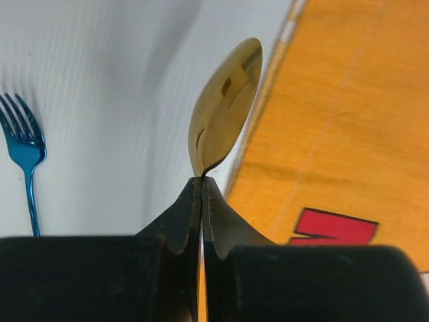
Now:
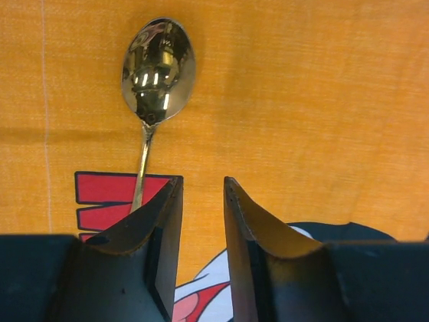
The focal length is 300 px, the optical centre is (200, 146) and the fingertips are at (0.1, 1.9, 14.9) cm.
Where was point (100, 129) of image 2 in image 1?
[337, 177]
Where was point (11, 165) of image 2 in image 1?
[261, 195]
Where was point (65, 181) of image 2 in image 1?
[293, 213]
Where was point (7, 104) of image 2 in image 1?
[281, 147]
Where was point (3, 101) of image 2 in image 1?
[280, 144]
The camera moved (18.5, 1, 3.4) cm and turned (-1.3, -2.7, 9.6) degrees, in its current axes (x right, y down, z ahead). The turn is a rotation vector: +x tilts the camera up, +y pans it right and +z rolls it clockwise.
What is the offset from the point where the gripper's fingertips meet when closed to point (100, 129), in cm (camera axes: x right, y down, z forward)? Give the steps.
In image 1: (337, 177)
Lens distortion: small
With the camera's turn undone = (337, 177) rotated by (1.3, 2.7, -9.6) degrees = (357, 146)
Shift in x = 357 - 100 = 257 px
Pixels from centre = 357 - 200 = 157 px
Depth = (focal length · move right - pixels from centre · move ahead) / shift = (300 · 18.5 - 157 · 3.4) / 257 = (5550 - 533.8) / 257 = 5016.2 / 257 = 19.5 cm
Right of the camera = (x - centre x) · depth / focal length = (100 - 200) · 19.5 / 300 = -6.5 cm
Down from the camera = (y - centre y) · depth / focal length = (129 - 146) · 19.5 / 300 = -1.1 cm
From the fingertips = (right, down, depth) - fingertips = (-6.5, -1.1, 19.5) - (0.1, 1.9, 14.9) = (-6.6, -3.0, 4.6) cm
Between the fingers? no
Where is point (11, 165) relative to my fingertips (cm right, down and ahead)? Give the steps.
In image 1: (261, 195)
Lens distortion: small
With the camera's turn undone = (261, 195) rotated by (1.3, 2.7, -9.6) degrees = (282, 176)
Shift in x = 282 - 11 = 271 px
Pixels from centre = 282 - 200 = 82 px
Depth = (focal length · move right - pixels from centre · move ahead) / shift = (300 · 18.5 - 82 · 3.4) / 271 = (5550 - 278.8) / 271 = 5271.2 / 271 = 19.5 cm
Right of the camera = (x - centre x) · depth / focal length = (11 - 200) · 19.5 / 300 = -12.3 cm
Down from the camera = (y - centre y) · depth / focal length = (165 - 146) · 19.5 / 300 = 1.2 cm
From the fingertips = (right, down, depth) - fingertips = (-12.3, 1.2, 19.5) - (0.1, 1.9, 14.9) = (-12.4, -0.7, 4.6) cm
Between the fingers? no
